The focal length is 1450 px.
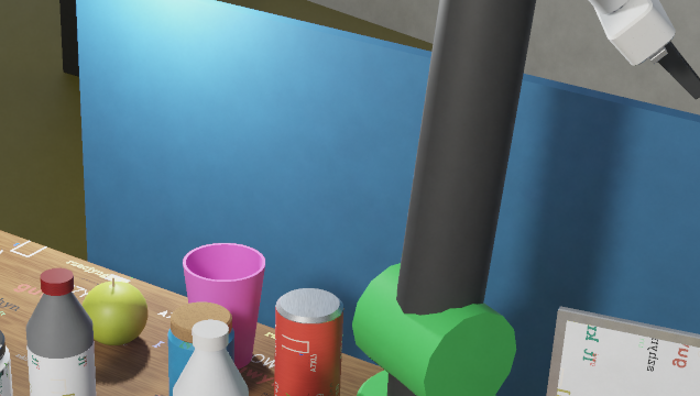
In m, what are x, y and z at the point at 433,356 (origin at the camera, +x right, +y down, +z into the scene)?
(0.075, 0.144, 1.308)

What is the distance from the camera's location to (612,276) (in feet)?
5.18

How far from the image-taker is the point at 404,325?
134.3 centimetres

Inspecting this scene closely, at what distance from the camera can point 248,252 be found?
152.3cm

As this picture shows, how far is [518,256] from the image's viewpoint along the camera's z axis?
1634 millimetres

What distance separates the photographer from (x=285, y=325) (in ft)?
4.55

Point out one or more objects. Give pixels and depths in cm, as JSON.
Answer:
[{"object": "bottle", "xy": [62, 366], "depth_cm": 133.3}, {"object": "can", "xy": [308, 355], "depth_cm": 139.3}, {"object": "cup", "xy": [231, 292], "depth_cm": 146.2}]

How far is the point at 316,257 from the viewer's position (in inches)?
70.66

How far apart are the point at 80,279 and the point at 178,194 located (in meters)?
0.24

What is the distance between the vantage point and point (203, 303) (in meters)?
1.44

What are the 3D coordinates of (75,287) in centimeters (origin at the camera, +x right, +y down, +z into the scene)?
(-31.6, 10.3, 166.3)

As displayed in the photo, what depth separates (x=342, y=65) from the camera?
1671 mm

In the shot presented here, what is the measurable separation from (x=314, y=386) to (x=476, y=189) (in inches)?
10.65

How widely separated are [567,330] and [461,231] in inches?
5.13
